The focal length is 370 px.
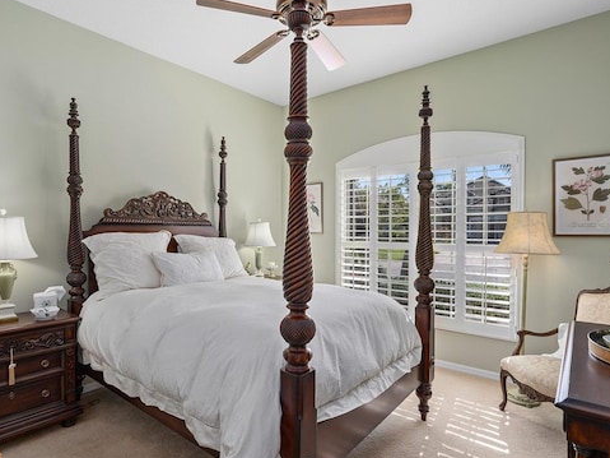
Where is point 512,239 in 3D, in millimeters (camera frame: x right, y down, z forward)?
(1697, 85, 3142)

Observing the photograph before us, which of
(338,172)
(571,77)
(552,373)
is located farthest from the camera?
(338,172)

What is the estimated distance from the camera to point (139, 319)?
2.16m

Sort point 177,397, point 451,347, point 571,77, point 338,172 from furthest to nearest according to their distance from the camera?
point 338,172 > point 451,347 > point 571,77 > point 177,397

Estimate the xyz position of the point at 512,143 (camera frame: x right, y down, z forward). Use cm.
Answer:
(186, -77, 346)

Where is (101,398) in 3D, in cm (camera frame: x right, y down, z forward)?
(-167, 139, 290)

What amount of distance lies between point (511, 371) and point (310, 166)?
314 cm

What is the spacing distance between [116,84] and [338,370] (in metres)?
3.17

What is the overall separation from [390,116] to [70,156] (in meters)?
3.20

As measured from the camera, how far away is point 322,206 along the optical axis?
476 centimetres

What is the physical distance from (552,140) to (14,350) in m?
4.35

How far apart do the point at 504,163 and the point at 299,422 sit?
10.1 feet

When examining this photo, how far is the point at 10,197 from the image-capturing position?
8.63ft

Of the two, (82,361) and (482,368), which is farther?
(482,368)

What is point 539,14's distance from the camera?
3079mm

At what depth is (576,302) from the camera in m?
3.01

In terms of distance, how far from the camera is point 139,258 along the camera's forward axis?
292 centimetres

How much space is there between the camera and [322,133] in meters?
4.78

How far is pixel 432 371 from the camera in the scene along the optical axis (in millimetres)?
2812

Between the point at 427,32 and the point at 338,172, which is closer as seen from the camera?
the point at 427,32

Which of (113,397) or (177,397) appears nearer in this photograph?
(177,397)

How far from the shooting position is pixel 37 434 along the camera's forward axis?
7.68 ft

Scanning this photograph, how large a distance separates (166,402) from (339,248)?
3006 mm
